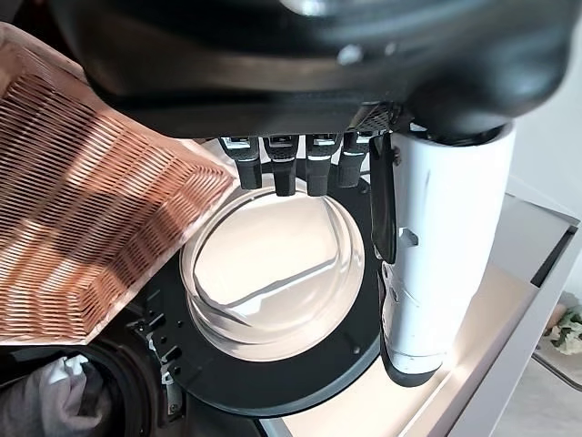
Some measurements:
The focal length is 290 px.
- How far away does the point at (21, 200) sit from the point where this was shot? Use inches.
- 12.7 in
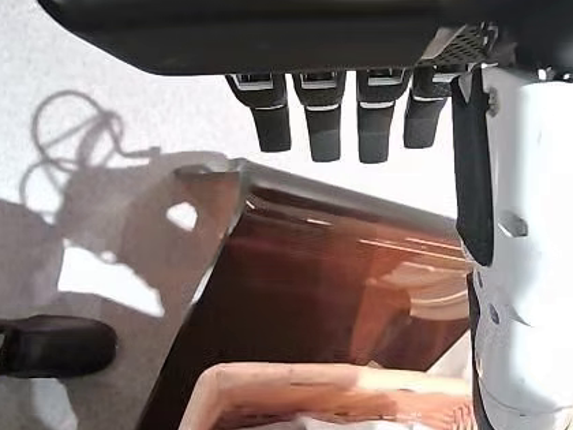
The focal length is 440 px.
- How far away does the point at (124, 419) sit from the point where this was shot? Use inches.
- 21.8 in
